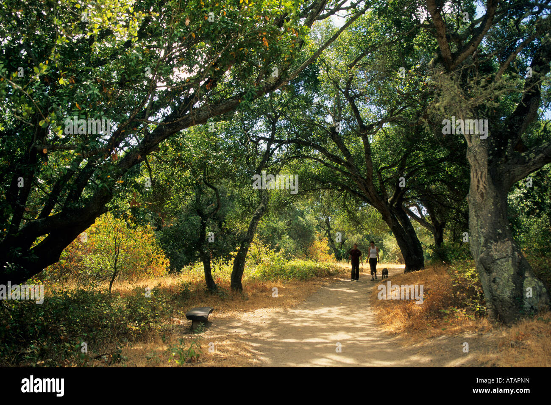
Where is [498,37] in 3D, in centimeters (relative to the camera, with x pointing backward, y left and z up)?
(-996, -673, 497)

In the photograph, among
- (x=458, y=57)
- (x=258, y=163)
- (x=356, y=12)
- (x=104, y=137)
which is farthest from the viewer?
(x=258, y=163)

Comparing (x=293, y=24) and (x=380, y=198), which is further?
(x=380, y=198)

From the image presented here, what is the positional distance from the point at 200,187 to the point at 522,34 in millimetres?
11045

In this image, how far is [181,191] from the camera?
12344 mm

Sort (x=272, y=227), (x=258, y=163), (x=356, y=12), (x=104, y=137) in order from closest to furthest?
(x=104, y=137) → (x=356, y=12) → (x=258, y=163) → (x=272, y=227)

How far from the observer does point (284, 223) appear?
32250 mm

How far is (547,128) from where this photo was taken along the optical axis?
38.1 feet

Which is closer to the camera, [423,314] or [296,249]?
[423,314]

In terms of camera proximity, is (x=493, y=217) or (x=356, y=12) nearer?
(x=493, y=217)

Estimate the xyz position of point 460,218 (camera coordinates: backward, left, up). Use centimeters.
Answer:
(-1570, -879, -76)

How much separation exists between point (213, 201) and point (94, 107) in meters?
9.92

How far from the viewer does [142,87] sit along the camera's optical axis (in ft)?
23.8

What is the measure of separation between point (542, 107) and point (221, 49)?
8.12 m

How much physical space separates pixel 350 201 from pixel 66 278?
14999 mm

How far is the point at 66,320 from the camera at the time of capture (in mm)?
6801

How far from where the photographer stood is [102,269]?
13.4 metres

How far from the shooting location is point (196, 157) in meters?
11.8

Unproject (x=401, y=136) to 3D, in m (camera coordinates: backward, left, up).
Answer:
(-13.57, -5.18, 2.71)

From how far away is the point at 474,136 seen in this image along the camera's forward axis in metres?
7.46

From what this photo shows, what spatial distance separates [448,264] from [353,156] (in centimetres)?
659

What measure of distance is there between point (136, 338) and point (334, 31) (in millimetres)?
13555

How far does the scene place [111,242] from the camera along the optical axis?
12883 mm
